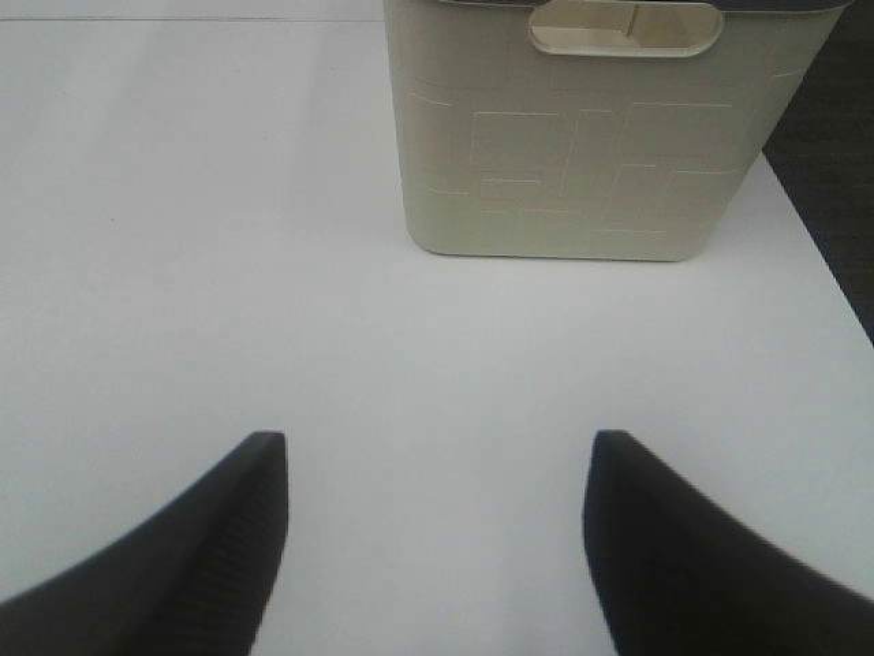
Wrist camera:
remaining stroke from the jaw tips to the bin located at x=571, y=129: 29.8 centimeters
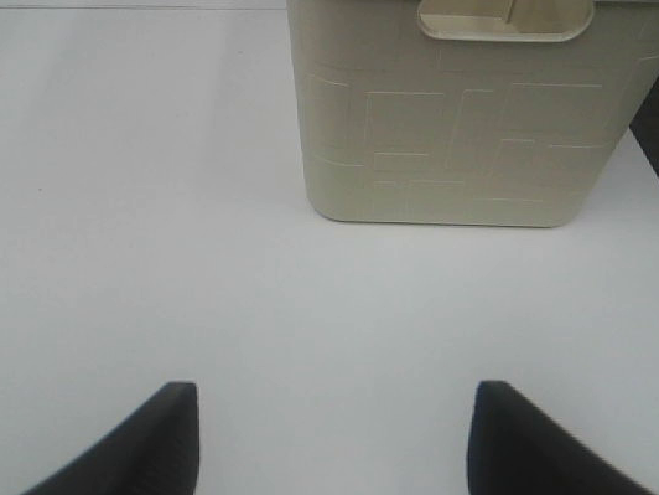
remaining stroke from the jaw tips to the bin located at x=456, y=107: 29.8 centimeters
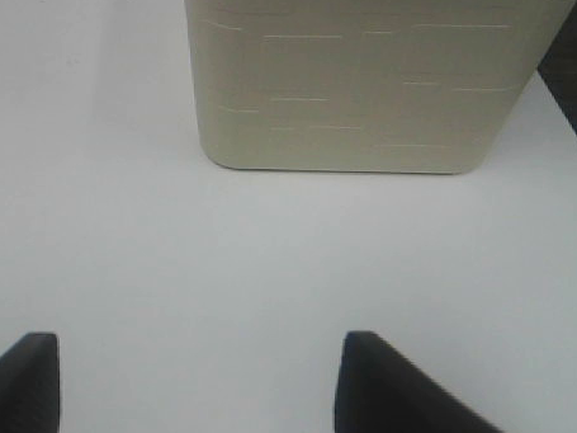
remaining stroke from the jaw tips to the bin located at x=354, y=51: 29.5 centimeters
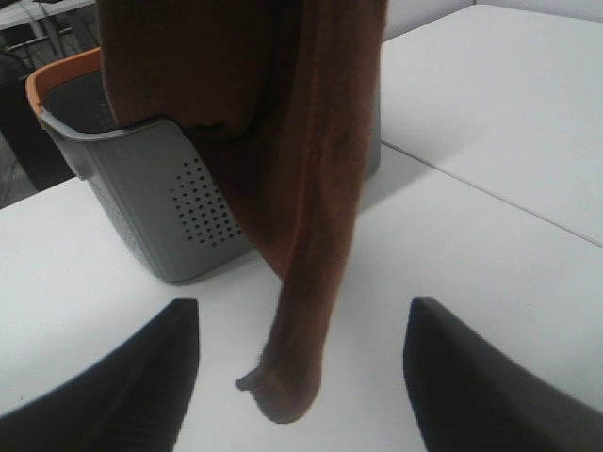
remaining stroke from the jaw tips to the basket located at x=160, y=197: 26.4 centimeters
